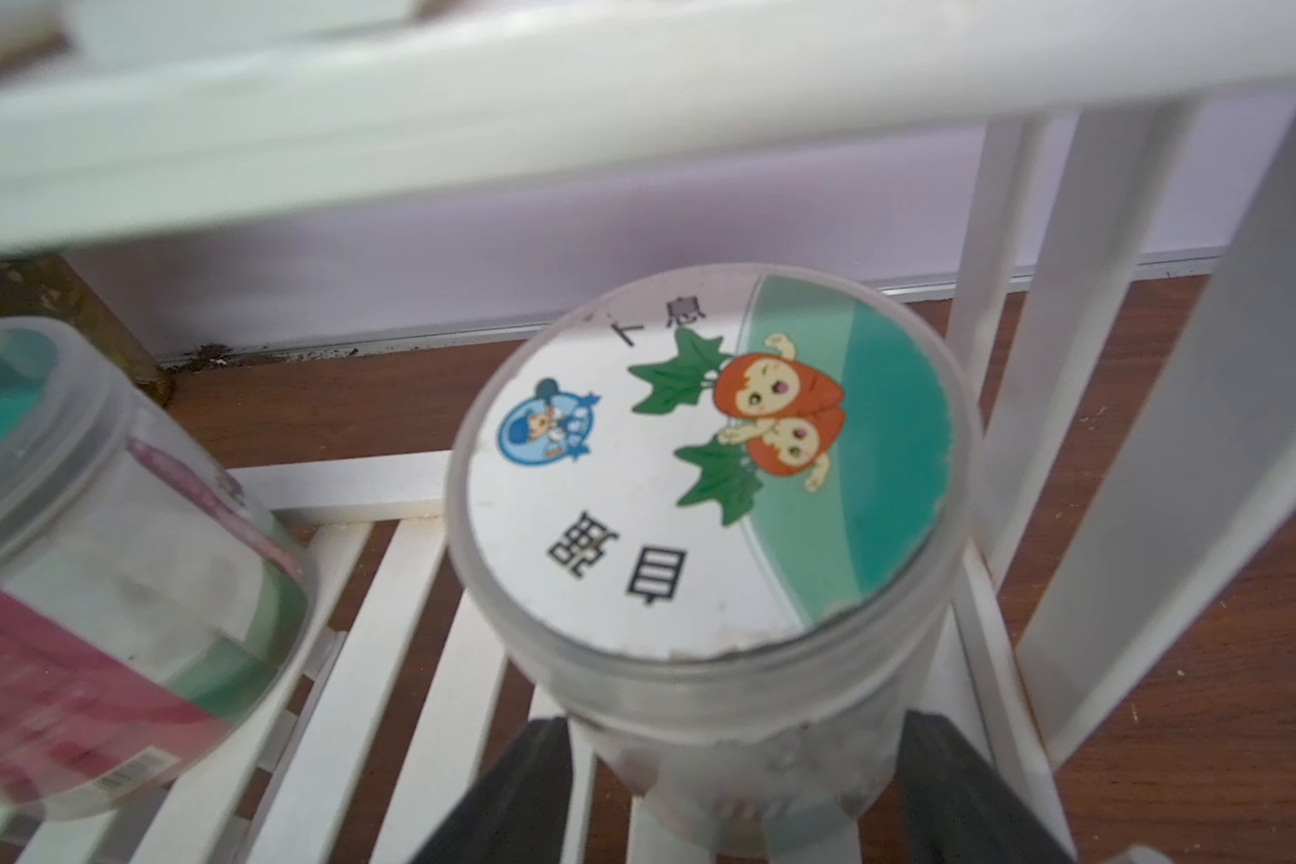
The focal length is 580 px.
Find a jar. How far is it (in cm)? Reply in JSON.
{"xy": [77, 591], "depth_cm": 12.6}
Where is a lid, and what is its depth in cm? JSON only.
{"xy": [715, 456], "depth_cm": 8.4}
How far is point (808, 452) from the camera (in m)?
0.082
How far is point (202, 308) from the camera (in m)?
0.547
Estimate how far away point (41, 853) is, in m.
0.152
